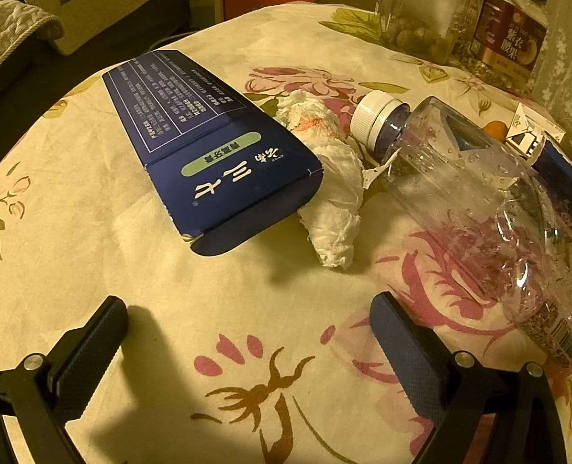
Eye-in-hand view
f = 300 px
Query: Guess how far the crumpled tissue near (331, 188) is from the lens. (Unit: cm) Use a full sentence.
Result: Looking through the camera, the crumpled tissue near (331, 188) is about 11.2 centimetres away.
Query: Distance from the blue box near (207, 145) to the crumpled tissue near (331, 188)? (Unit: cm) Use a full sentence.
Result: The blue box near (207, 145) lies at a distance from the crumpled tissue near (331, 188) of about 5.0 centimetres.
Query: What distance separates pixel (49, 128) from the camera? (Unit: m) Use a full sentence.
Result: Seen from the camera, pixel (49, 128) lies at a depth of 0.165 metres.
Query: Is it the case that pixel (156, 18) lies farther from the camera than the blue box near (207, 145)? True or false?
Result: True
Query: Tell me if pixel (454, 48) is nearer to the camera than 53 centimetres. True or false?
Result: True
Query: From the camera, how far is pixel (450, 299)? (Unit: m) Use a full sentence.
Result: The estimated depth of pixel (450, 299) from the camera is 0.120 metres.
